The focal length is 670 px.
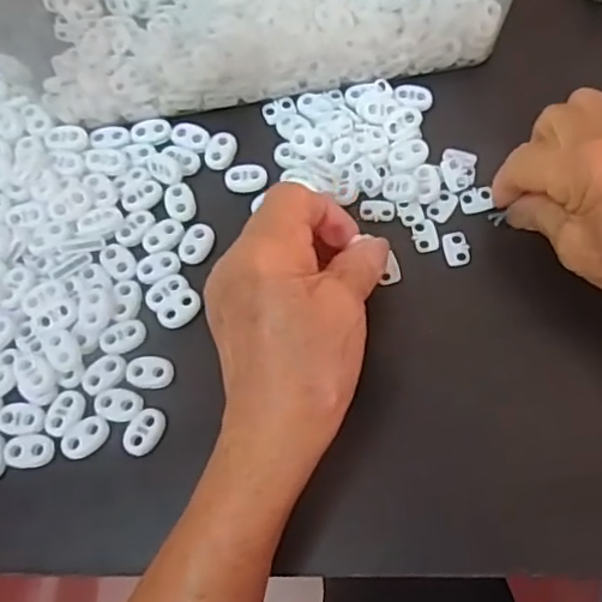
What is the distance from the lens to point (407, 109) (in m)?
0.367

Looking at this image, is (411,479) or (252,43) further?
(252,43)

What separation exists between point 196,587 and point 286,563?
0.053 metres

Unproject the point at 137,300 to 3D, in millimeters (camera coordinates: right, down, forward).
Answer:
(-80, 0, 359)

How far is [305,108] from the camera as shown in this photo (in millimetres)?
388

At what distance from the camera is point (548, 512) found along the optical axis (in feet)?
1.034

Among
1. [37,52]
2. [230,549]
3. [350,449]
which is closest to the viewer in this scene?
[230,549]

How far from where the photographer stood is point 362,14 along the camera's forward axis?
38.5 centimetres

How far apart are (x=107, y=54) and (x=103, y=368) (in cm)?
18.3

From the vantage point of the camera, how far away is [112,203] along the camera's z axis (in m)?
0.374

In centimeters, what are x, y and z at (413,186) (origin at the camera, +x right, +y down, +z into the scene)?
(6.1, -6.1, 35.3)

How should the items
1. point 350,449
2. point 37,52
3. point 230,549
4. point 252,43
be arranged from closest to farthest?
1. point 230,549
2. point 350,449
3. point 252,43
4. point 37,52

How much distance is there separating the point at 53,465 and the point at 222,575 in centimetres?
12.1

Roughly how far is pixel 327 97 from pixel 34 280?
18.5 centimetres

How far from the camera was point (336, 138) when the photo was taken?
368mm

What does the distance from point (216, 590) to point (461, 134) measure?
26.3 cm

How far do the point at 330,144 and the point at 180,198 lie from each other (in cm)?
8.6

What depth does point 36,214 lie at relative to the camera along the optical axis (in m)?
0.375

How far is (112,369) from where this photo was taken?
13.64 inches

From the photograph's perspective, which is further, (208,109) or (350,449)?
(208,109)

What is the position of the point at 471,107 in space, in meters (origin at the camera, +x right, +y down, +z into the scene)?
(0.100, -0.112, 0.379)

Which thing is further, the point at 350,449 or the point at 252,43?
the point at 252,43

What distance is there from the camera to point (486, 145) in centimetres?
36.7
